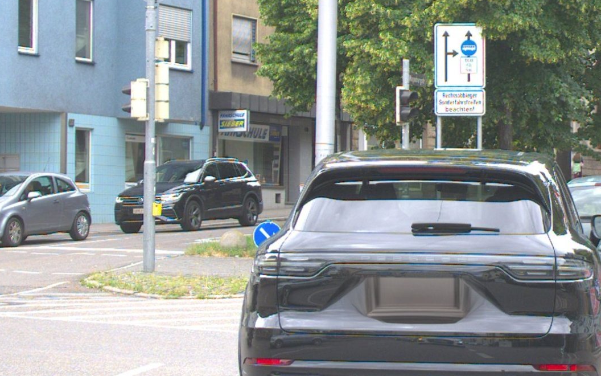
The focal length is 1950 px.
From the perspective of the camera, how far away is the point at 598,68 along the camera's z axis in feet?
119

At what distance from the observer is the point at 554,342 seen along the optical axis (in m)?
9.39

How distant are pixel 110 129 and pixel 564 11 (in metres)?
17.8

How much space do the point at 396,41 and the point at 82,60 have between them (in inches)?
607

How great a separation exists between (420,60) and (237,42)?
21.7 metres

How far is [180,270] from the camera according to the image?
1240 inches

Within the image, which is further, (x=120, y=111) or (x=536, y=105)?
(x=120, y=111)

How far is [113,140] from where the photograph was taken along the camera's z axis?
4991cm

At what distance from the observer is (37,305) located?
24090 millimetres

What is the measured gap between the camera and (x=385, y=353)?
9.38 m

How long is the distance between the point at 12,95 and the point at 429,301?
3756 centimetres

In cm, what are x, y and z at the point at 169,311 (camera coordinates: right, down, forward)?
(-154, 144, 2298)

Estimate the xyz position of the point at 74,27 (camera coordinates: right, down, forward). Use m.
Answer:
(-5.57, -3.93, 48.38)

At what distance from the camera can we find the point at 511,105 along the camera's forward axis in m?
35.6

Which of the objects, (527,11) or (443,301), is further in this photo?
(527,11)

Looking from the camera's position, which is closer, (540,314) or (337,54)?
(540,314)

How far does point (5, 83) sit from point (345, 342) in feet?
123

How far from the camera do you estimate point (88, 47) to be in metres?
48.9

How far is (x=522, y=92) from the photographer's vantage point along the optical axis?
35678 millimetres

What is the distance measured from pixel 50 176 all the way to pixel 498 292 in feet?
101

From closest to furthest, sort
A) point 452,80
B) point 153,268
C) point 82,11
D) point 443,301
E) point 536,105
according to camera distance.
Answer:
point 443,301
point 153,268
point 452,80
point 536,105
point 82,11

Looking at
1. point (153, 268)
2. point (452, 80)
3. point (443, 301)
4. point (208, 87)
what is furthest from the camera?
point (208, 87)

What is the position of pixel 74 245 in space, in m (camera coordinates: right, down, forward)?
(-4.44, 1.12, 38.61)
